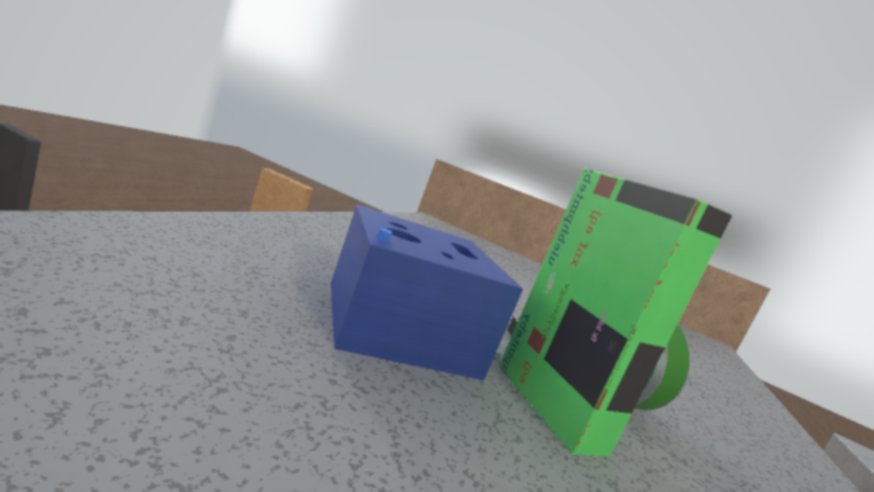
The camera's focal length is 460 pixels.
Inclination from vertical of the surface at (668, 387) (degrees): 4 degrees
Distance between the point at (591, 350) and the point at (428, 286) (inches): 4.4 inches
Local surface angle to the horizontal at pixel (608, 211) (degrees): 90 degrees
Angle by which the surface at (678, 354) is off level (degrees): 59 degrees
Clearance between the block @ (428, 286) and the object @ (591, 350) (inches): 0.9 inches
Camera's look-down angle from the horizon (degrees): 11 degrees
